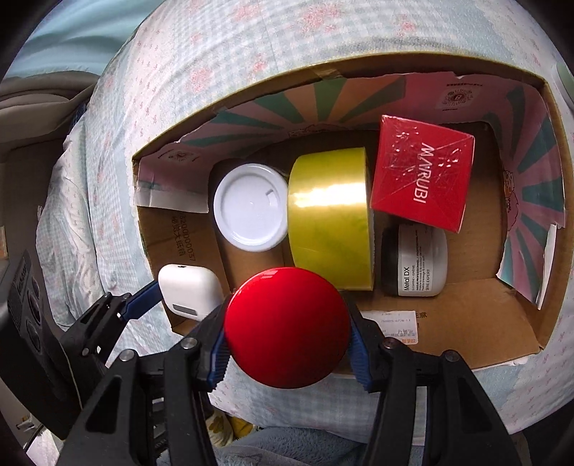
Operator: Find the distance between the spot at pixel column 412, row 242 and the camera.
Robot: Somewhere near 12.6cm.
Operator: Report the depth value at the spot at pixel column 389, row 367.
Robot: It's roughly 6.5cm from the lens.
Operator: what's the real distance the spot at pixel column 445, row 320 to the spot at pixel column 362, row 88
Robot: Looks like 15.4cm.
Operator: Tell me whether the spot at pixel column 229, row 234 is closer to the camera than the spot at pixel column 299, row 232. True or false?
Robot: false
